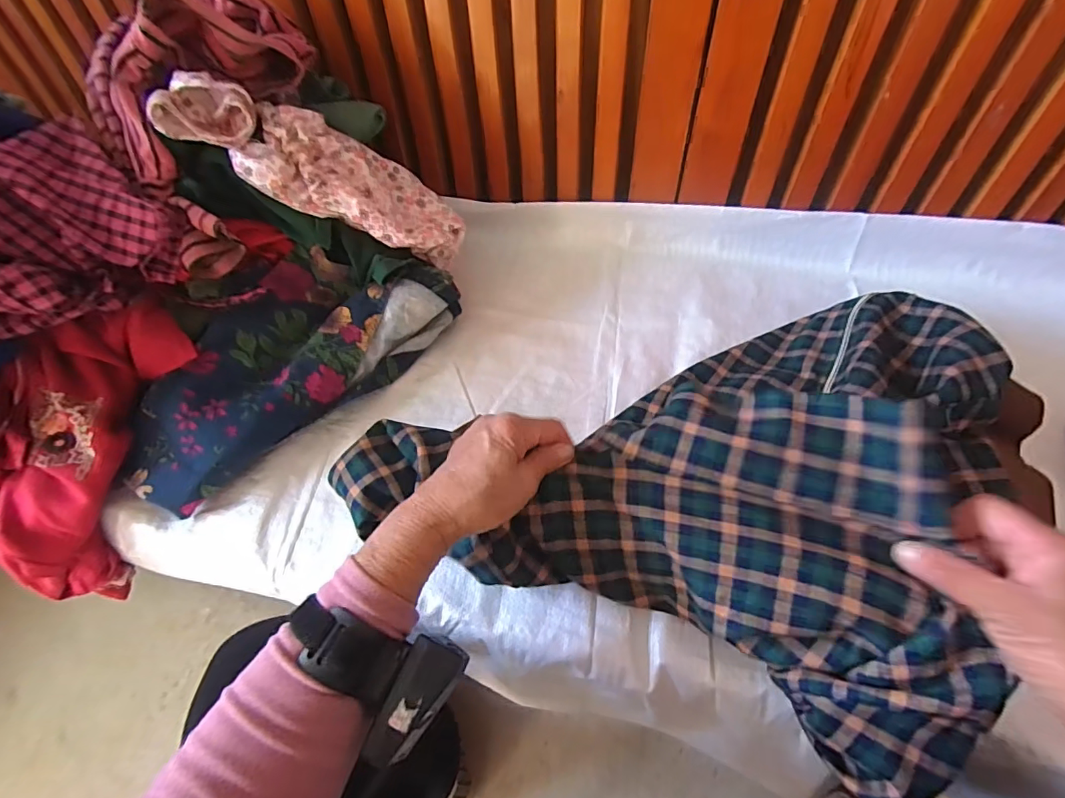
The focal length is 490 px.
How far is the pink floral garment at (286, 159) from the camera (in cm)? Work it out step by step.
Edge pixels: (155, 90), (461, 244)
Real size ≈ 34.2 cm
Size in the image = √((461 − 155)² + (244 − 90)²) = 343 px
Depth = focal length × real size ÷ size in the image = 490 × 34.2 ÷ 343 = 48.9 cm
